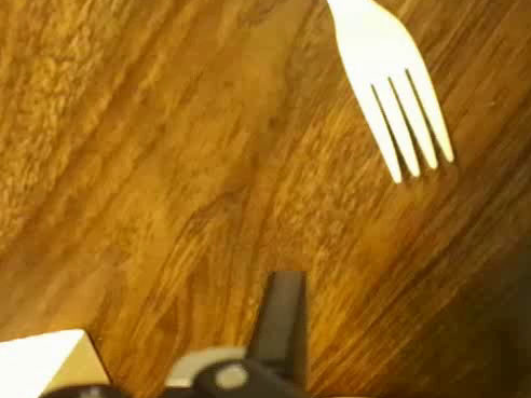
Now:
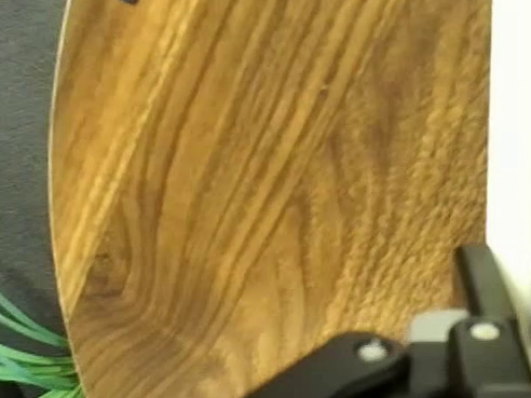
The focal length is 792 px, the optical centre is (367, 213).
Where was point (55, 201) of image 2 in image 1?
out of view
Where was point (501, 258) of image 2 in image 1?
moved
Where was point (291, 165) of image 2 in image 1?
out of view
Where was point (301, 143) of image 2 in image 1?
out of view
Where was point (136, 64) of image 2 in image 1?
out of view
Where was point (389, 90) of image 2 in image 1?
out of view
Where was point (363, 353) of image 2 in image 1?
on the gripper
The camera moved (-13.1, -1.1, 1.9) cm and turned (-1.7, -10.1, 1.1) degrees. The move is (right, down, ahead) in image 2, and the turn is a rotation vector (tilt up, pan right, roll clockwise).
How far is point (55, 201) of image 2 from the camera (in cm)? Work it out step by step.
Same point in image 1: out of view, so can't triangulate
Estimated depth ≈ 34.3 cm
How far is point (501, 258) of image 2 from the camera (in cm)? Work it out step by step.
Same point in image 1: it moved, so can't triangulate
Estimated depth ≈ 16.7 cm
